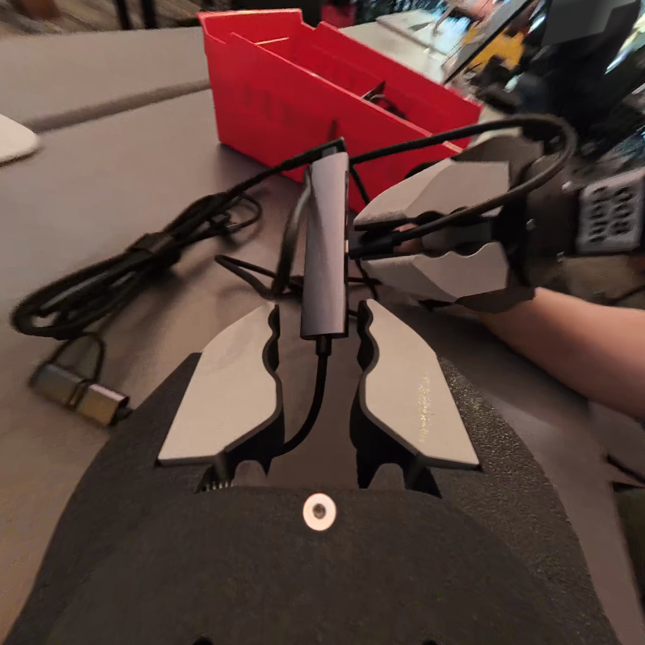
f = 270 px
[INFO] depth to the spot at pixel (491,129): 0.14 m
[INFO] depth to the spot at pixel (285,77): 0.24 m
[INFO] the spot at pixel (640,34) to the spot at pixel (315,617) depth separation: 2.57 m
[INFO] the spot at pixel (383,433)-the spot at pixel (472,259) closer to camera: The spot at pixel (383,433)
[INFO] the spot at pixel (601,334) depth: 0.25 m
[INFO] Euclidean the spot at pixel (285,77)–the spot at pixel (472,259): 0.24 m
